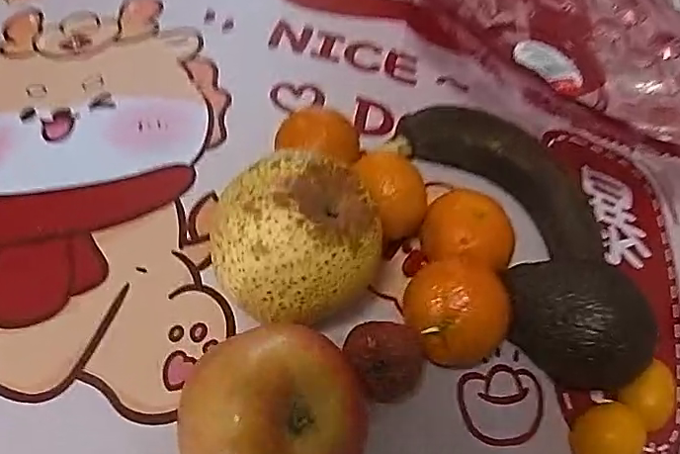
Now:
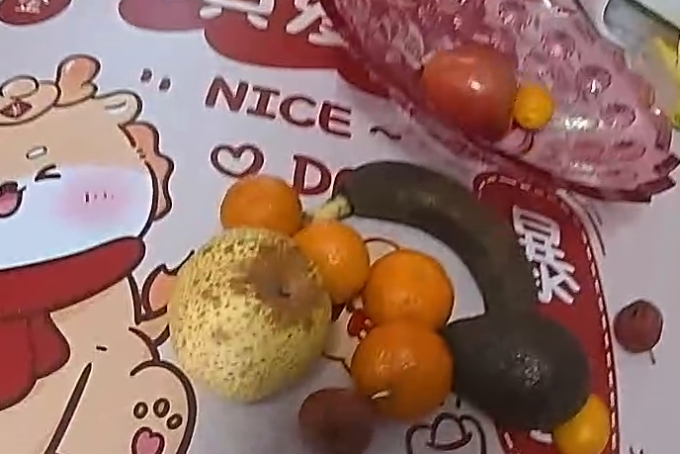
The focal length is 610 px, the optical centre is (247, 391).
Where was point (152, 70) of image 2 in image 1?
[216, 12]
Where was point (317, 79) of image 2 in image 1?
[385, 29]
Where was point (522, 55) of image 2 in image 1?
[594, 21]
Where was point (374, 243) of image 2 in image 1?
[434, 186]
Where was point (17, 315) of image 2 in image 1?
[58, 234]
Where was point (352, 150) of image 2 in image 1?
[417, 96]
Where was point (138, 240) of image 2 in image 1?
[189, 168]
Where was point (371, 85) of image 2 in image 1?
[440, 38]
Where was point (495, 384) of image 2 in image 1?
[555, 333]
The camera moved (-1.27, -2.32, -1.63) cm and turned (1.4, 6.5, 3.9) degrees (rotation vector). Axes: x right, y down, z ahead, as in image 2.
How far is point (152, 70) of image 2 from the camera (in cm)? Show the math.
Match in image 1: (216, 12)
Lens distortion: too large to triangulate
Estimated depth ≈ 34.5 cm
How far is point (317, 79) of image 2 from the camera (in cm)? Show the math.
Match in image 1: (385, 29)
Lens distortion: too large to triangulate
Estimated depth ≈ 36.7 cm
